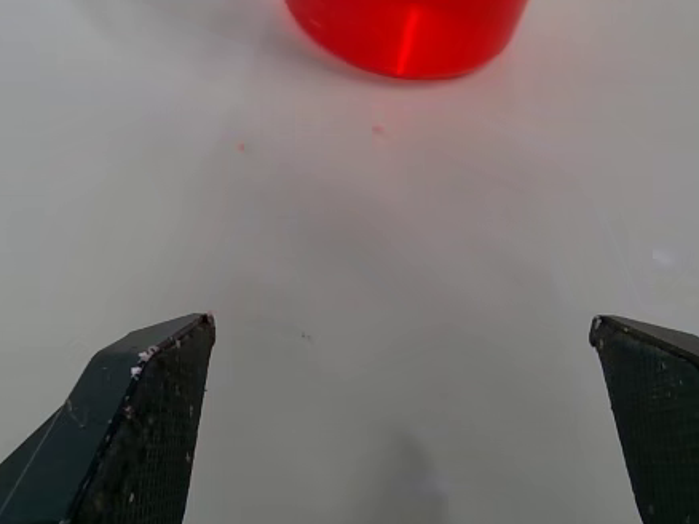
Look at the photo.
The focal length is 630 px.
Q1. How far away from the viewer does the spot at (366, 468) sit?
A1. 4.9 inches.

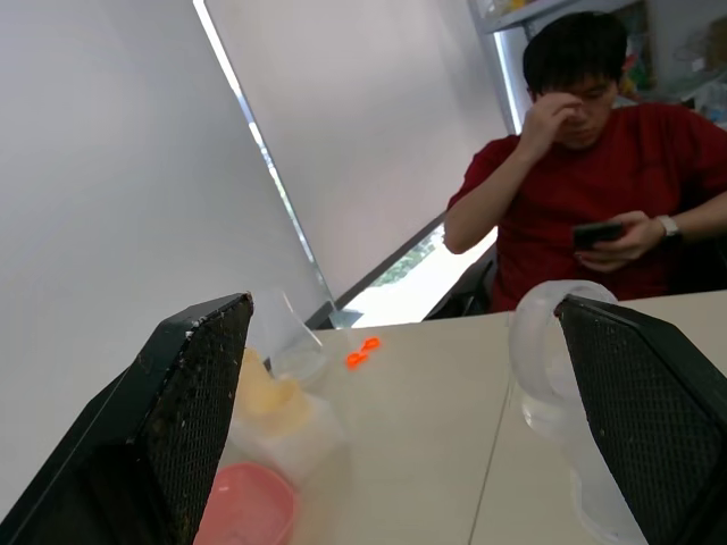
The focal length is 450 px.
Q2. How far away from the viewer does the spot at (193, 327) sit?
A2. 2.9 inches.

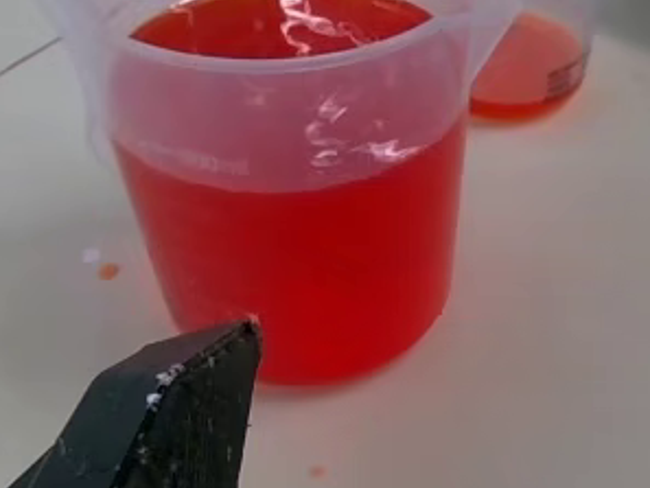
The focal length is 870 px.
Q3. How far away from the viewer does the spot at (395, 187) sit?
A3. 7.9 inches.

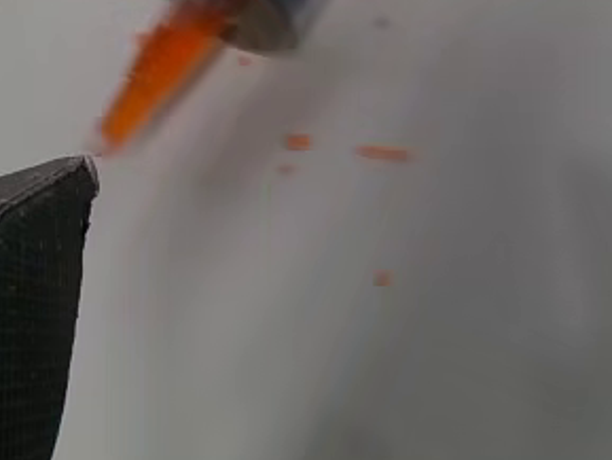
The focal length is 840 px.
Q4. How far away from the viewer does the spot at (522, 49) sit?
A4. 6.1 inches.

